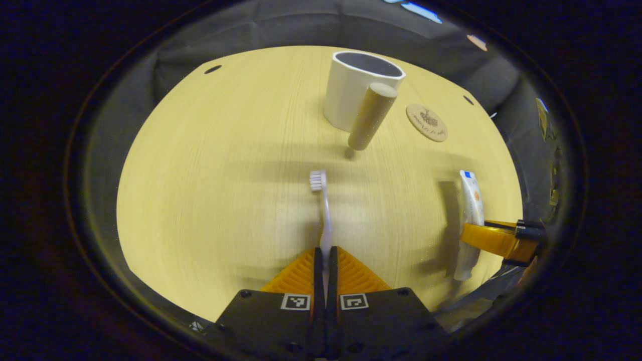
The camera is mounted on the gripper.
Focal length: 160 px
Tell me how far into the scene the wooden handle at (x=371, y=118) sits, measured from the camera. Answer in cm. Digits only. 12.7
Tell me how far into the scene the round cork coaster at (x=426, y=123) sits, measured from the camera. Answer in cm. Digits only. 24.5
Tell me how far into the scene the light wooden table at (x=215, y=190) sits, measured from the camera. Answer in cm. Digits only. 17.5
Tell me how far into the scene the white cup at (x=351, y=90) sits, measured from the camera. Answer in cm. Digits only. 14.6
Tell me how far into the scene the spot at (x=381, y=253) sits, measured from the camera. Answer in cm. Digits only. 16.4
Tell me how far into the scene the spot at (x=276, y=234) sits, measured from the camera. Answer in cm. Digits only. 16.3
